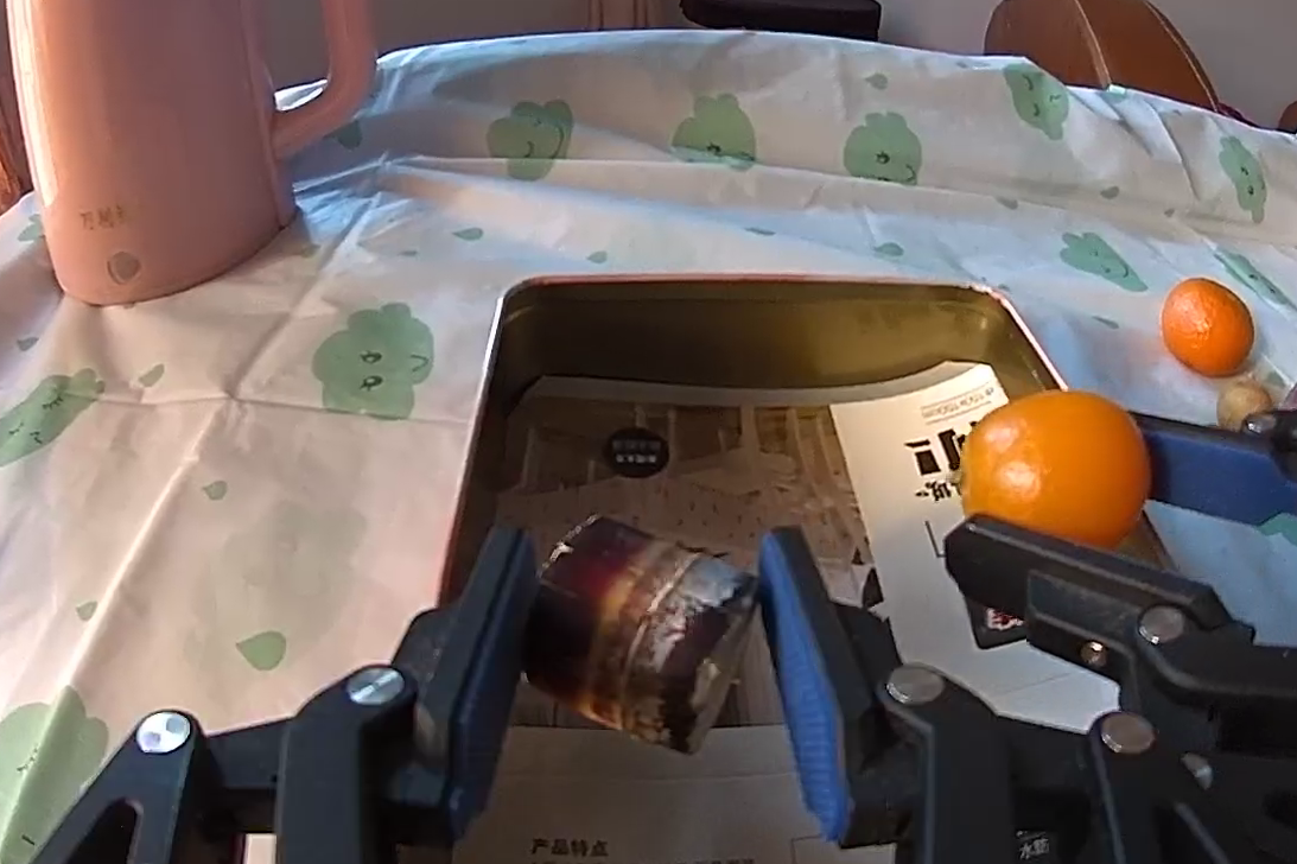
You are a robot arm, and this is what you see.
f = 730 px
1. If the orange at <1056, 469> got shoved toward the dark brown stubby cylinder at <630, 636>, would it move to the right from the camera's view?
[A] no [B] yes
A
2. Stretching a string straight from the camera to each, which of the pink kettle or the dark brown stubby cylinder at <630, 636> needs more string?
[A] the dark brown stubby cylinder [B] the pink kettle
B
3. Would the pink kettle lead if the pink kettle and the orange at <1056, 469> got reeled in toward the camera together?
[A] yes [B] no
B
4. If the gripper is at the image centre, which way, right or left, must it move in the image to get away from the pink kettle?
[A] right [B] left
A
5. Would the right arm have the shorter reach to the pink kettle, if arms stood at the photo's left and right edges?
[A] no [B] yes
A
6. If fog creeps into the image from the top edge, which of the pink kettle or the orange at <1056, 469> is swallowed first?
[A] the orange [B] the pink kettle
B
